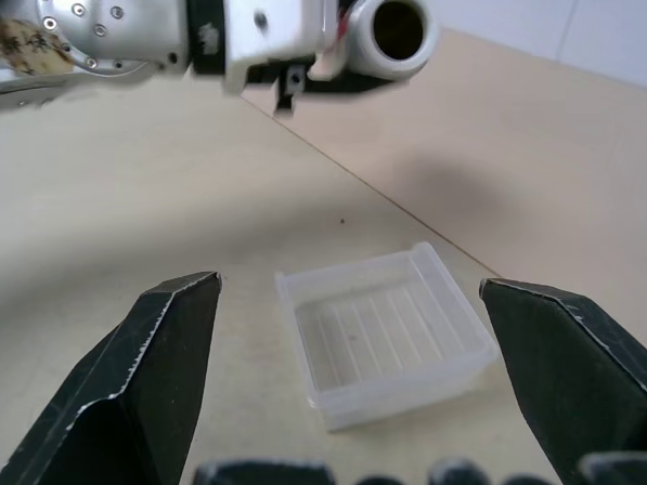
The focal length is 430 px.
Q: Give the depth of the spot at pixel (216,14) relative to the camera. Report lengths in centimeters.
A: 21.8
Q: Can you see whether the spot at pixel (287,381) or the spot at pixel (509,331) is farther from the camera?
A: spot at pixel (287,381)
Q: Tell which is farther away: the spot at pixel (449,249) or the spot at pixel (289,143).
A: spot at pixel (289,143)
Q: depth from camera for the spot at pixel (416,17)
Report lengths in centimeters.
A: 23.6
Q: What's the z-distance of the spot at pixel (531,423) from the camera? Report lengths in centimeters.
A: 8.5
